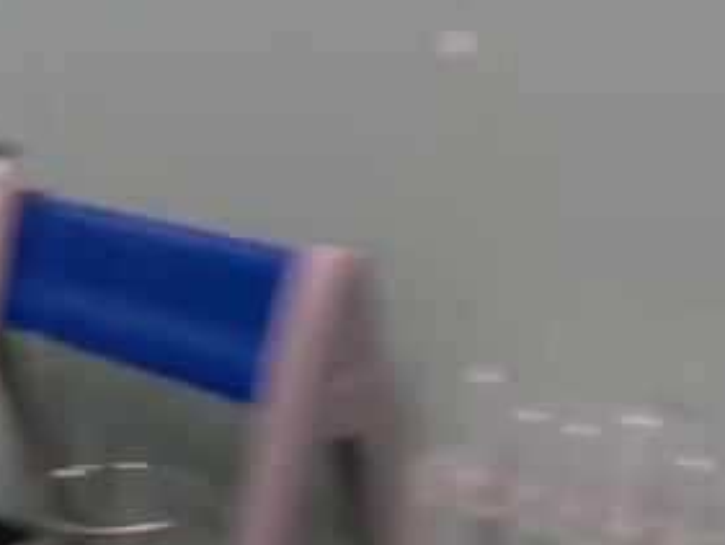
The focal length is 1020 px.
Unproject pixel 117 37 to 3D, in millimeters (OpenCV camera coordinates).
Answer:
(-141, -133, 610)

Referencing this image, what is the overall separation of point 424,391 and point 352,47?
0.561ft

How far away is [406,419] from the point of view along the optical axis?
0.52m

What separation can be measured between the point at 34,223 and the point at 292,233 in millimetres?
130

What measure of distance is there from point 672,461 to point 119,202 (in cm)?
38.1

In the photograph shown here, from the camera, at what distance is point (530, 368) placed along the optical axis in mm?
468

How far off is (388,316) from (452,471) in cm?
10.9

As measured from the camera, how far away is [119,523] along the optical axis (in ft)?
1.89

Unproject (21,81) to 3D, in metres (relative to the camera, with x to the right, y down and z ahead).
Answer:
(-0.216, -0.119, 0.670)

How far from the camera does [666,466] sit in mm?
375

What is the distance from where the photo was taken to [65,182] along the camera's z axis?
65.7 cm

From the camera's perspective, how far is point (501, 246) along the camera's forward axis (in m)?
0.47

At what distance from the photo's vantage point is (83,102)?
2.087 feet

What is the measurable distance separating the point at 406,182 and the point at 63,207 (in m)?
0.17

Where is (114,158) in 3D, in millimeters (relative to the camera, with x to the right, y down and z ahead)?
(-148, -66, 625)

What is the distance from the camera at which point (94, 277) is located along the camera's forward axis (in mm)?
495

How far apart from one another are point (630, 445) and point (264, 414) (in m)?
0.15

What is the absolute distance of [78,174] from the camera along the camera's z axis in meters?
0.65
